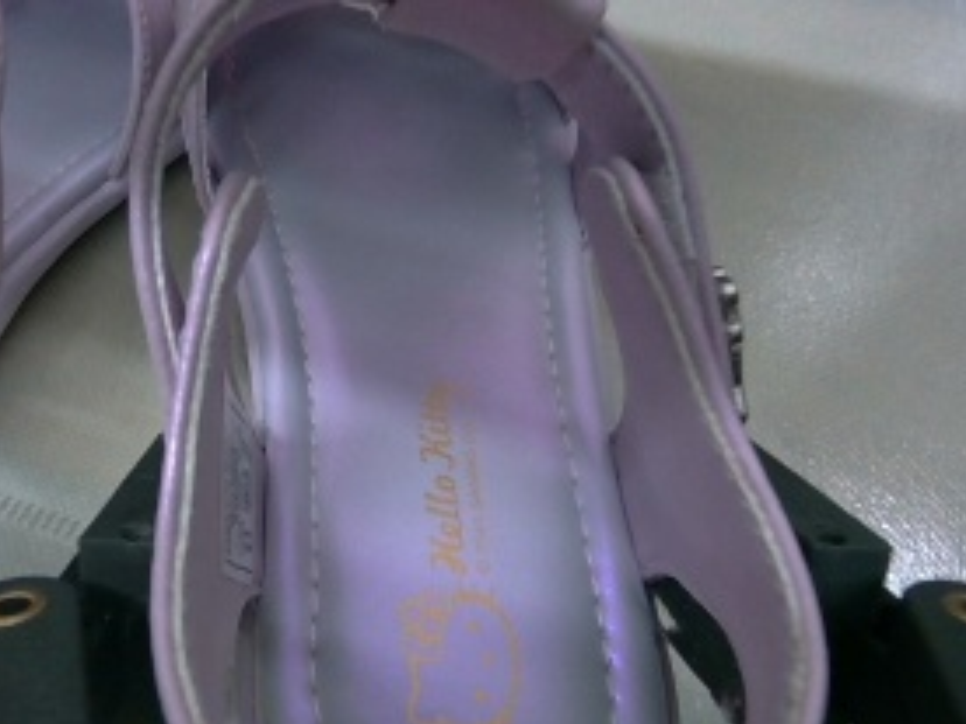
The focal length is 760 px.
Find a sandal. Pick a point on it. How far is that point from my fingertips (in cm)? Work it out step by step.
Where the fingertips would meet: at (436, 463), depth ≈ 11.2 cm
Sandal: at (432, 505), depth ≈ 9.3 cm
Forward = object depth - fingertip depth = 9.3 - 11.2 = -1.9 cm
Right of the fingertips ≈ -0.2 cm
Down from the fingertips ≈ 0.4 cm
Distance = √(forward² + right² + down²) = √((-1.9)² + (-0.2)² + 0.4²) = 2.0 cm
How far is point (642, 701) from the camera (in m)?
0.085
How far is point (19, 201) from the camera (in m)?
0.147
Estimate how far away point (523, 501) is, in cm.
9.4
